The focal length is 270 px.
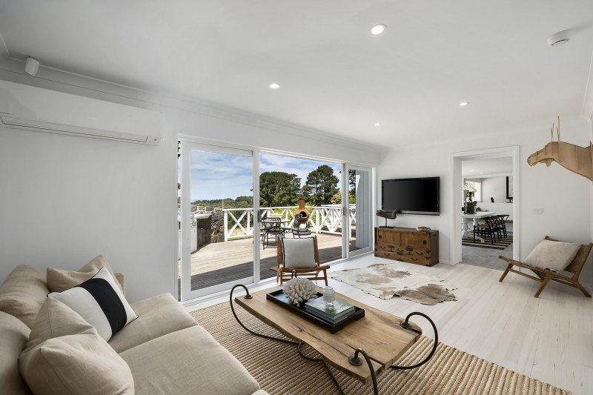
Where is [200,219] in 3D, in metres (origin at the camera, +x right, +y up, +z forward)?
(-1.27, -0.30, 3.59)

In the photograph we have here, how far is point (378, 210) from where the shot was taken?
6.12 m

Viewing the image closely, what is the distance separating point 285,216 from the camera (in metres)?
8.23

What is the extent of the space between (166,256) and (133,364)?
5.45 feet

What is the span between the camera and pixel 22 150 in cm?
230

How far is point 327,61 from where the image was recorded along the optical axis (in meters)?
2.28

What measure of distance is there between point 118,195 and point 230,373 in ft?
7.20

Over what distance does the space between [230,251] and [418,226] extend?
156 inches

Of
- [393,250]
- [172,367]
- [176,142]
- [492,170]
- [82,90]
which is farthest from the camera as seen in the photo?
[492,170]

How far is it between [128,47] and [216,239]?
2425 millimetres

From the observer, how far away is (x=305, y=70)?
244 centimetres

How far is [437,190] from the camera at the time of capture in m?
5.30

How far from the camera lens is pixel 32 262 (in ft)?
7.63

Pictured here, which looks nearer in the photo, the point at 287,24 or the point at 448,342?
the point at 287,24

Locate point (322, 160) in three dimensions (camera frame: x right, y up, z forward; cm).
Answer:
(49, 70, 514)

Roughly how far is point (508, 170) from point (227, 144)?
1010 centimetres

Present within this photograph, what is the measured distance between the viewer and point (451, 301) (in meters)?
3.39

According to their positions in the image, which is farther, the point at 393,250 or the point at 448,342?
the point at 393,250

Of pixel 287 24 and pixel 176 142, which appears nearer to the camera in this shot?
pixel 287 24

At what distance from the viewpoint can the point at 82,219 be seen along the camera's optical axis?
255 cm

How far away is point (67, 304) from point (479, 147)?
584 centimetres

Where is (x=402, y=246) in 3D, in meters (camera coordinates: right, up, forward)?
(2.13, -0.98, 5.41)

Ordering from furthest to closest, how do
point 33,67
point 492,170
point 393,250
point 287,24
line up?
point 492,170
point 393,250
point 33,67
point 287,24
